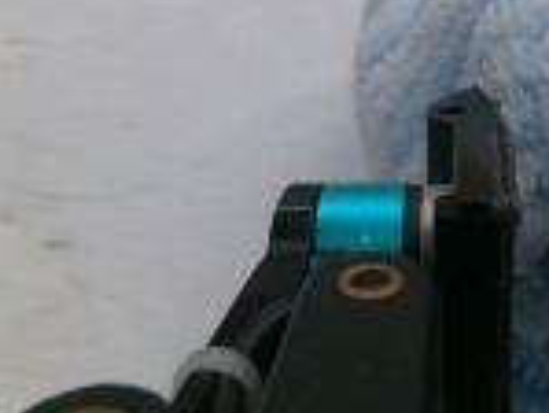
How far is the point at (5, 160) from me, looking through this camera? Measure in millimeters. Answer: about 188 mm
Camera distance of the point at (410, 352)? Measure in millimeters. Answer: about 62 mm
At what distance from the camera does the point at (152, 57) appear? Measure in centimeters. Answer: about 20.4 cm
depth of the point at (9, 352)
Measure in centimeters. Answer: about 15.9 cm
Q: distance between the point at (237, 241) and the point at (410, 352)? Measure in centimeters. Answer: about 10.7 cm
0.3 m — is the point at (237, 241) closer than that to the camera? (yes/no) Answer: yes
